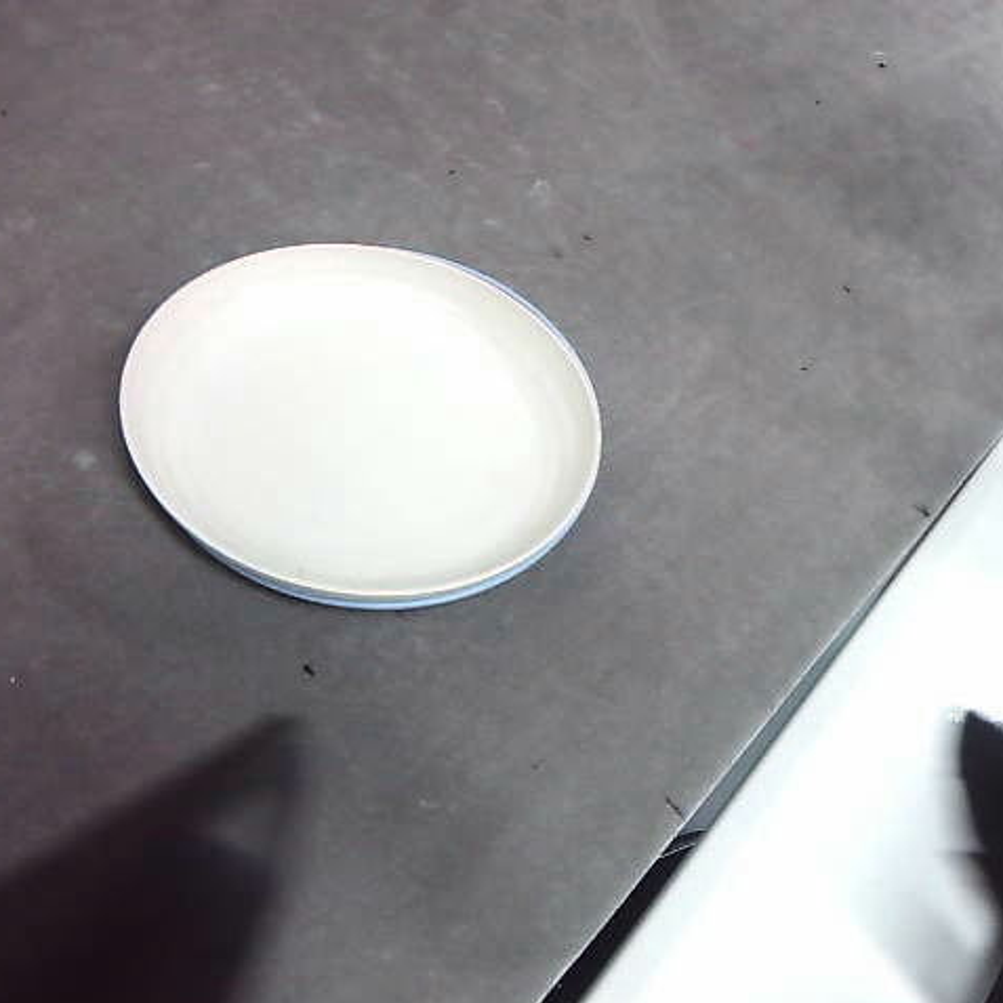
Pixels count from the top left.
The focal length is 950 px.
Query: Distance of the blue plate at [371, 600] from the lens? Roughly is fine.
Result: 0.40 m
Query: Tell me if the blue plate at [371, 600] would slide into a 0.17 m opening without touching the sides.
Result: no
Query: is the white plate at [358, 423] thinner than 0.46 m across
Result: yes
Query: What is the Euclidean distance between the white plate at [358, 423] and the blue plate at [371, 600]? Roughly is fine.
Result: 0.10 m
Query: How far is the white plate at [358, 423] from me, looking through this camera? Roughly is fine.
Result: 0.45 m
